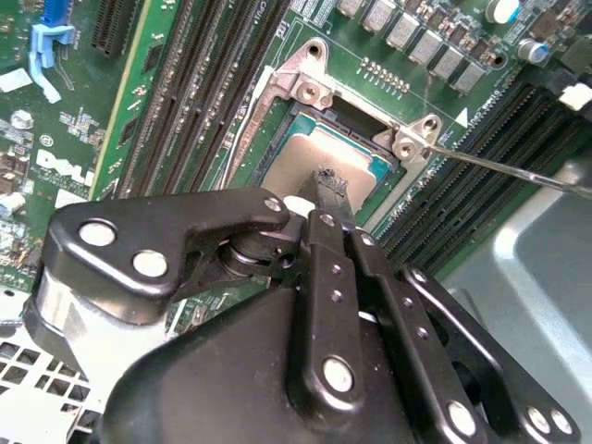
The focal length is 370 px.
What's the depth to point <252, 45> in m? Tell me briefly.
I'd say 0.134 metres.
Nearer to camera: point <371, 425>, or point <349, 262>? Tell me briefly.
Point <371, 425> is nearer.
How long would a straight line from point <532, 225> to point <371, 425> be in m? Tell me briefly.
roughly 0.147 metres
Depth estimate for point <490, 369>, please. (in m) Tell me briefly.
About 0.096 metres.
what depth is point <374, 366> at
(in m) Tell me briefly.
Looks like 0.079 metres.
Could you figure out which of point <532, 225> and point <147, 302> is farther away? Tell me briefly.
Point <532, 225> sits farther back.
